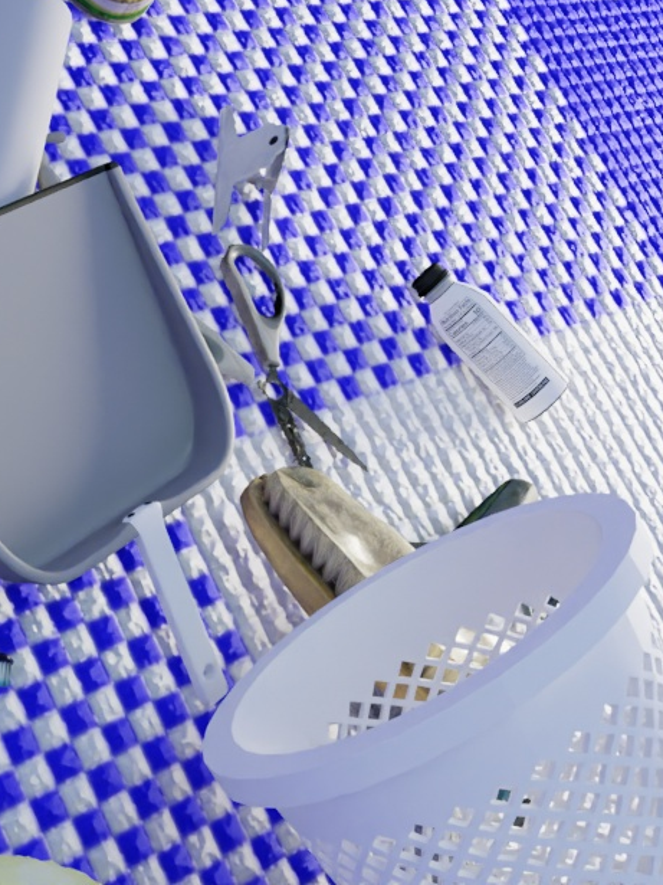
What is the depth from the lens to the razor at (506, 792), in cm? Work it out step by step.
Edge pixels: (551, 598), (501, 801)
True span across the view: about 11.8 cm
Span in the image = sqrt((551 - 501)^2 + (801 - 598)^2) = 209 px
Focal length: about 1320 px
Distance = focal length * true span / span in the image = 1320 * 11.8 / 209 = 74.5 cm
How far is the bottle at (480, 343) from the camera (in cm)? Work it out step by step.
Edge pixels: (423, 270), (548, 408)
True span across the view: about 11.8 cm
Span in the image = sqrt((548 - 423)^2 + (408 - 270)^2) = 186 px
Distance = focal length * true span / span in the image = 1320 * 11.8 / 186 = 83.7 cm
